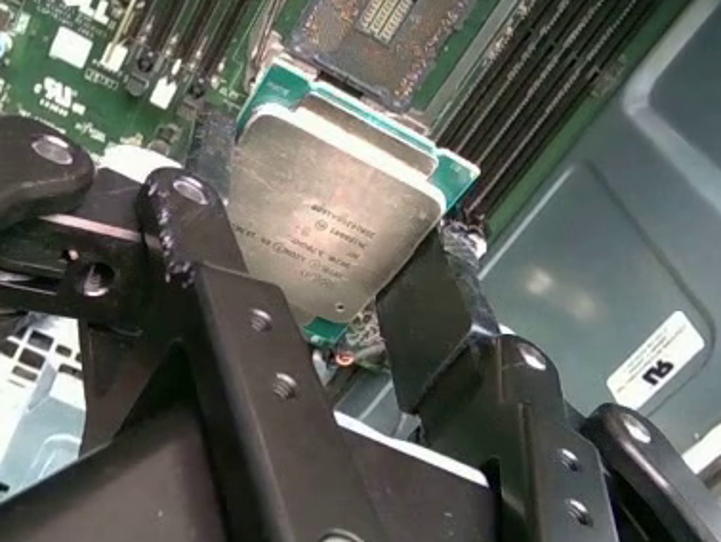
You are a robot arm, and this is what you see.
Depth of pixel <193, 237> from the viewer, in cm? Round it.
10 cm
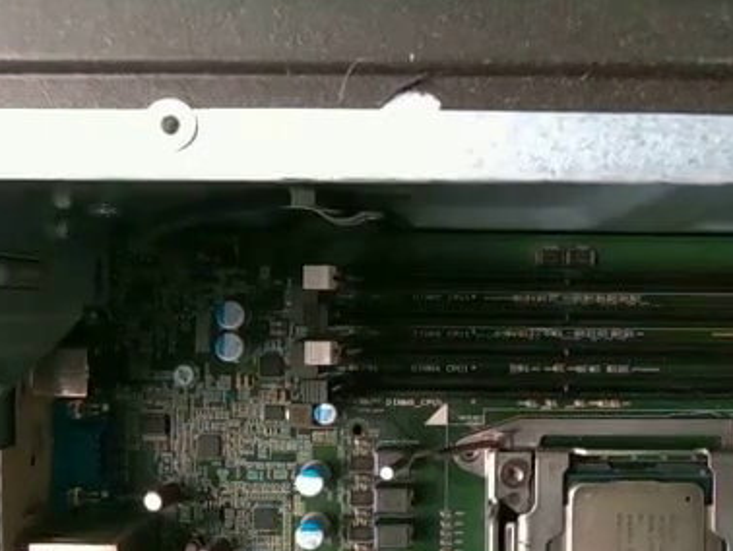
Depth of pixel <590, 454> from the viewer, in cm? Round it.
21 cm
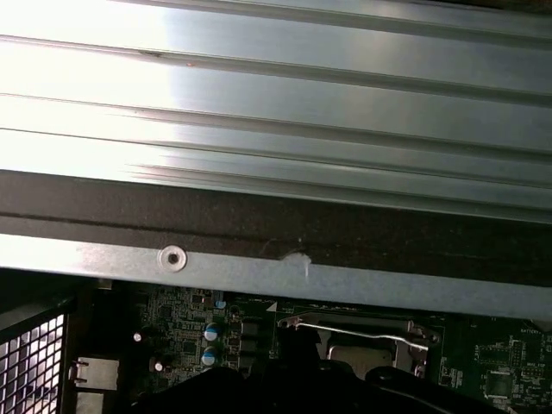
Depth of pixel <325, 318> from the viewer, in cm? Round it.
21 cm
